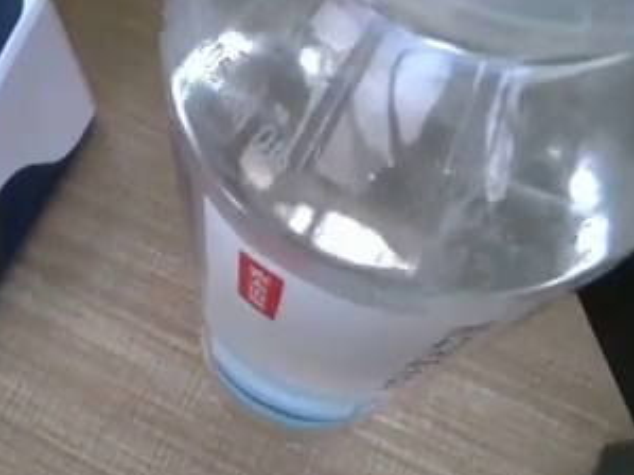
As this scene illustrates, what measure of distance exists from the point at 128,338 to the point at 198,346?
0.02 m

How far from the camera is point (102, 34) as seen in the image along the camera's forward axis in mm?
246

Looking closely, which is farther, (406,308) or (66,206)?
(66,206)

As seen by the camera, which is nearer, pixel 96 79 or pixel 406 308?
pixel 406 308

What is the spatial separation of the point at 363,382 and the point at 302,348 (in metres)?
0.02

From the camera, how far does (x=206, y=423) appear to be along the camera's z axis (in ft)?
0.67

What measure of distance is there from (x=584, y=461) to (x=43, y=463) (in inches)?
6.22

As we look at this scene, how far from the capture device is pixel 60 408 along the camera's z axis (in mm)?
199

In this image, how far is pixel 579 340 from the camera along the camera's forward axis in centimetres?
22.7

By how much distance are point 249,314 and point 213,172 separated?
28 millimetres

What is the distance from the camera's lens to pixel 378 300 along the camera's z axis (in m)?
0.07

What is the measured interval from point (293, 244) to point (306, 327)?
0.064 feet

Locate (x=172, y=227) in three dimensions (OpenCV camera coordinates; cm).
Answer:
(-4.8, -0.3, 22.4)

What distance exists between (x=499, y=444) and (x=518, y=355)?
28 millimetres

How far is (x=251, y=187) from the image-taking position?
64 mm

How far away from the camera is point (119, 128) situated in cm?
23.3

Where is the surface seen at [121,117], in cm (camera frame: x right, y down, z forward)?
(-6.8, -4.2, 23.5)

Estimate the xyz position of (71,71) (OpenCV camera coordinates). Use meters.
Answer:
(-0.073, -0.049, 0.197)

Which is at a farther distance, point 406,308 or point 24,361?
point 24,361

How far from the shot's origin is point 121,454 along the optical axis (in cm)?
19.7

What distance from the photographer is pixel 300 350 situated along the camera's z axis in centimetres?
9.2
